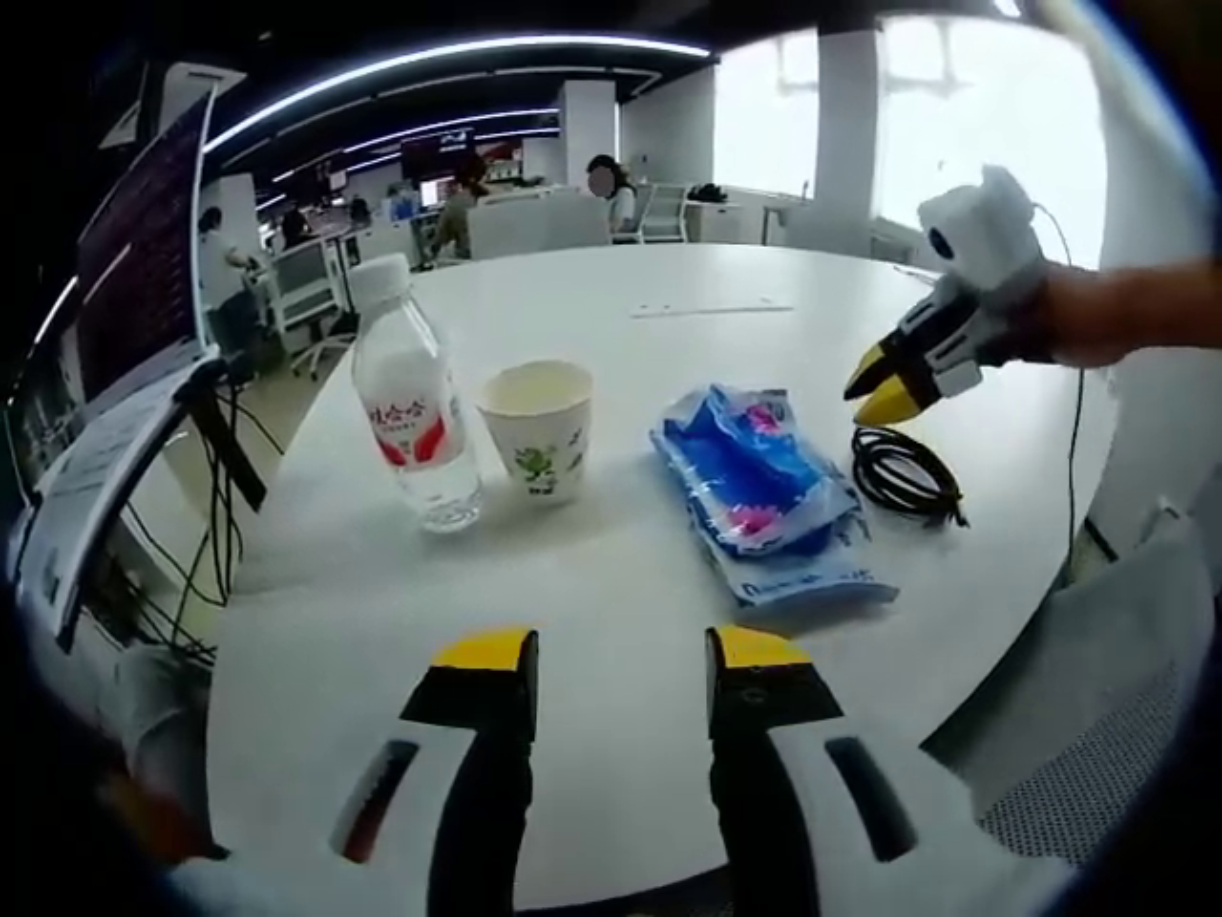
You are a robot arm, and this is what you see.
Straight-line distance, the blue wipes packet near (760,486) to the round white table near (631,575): 10.1 cm.
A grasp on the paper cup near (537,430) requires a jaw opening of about 6.0 cm.
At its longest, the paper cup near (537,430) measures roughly 9.3 cm.
